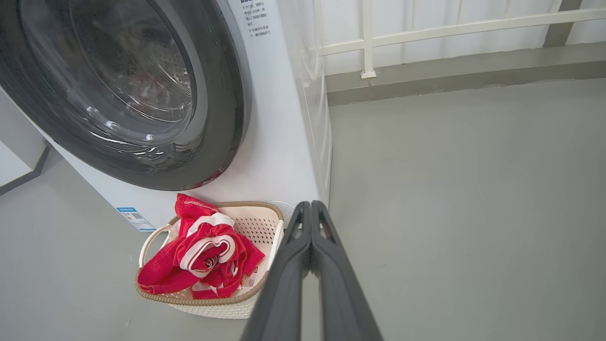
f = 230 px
1. Checking: how far is the white railing located at column 428, row 34 from my camera right now?
a) 54.1 centimetres
b) 111.0 centimetres
c) 26.4 centimetres
b)
2. between the white washing machine located at column 274, row 133 and the low kerb located at column 449, row 71 which is further from camera
a) the low kerb
b) the white washing machine
a)
3. please estimate depth for the spot at pixel column 60, row 61
a) 43.5 centimetres
b) 31.0 centimetres
a)
